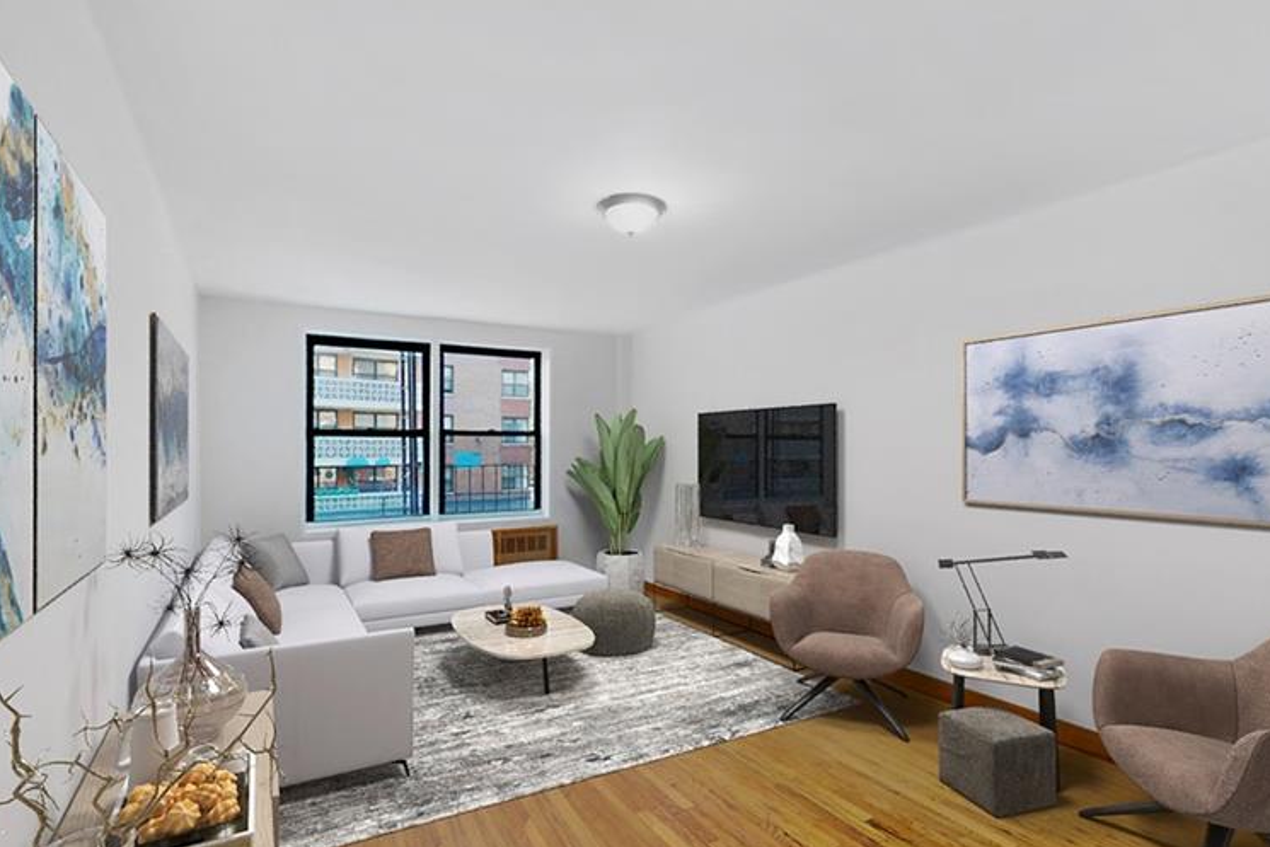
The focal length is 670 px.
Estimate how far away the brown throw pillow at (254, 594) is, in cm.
338.5
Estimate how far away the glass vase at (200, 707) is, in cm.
185.4
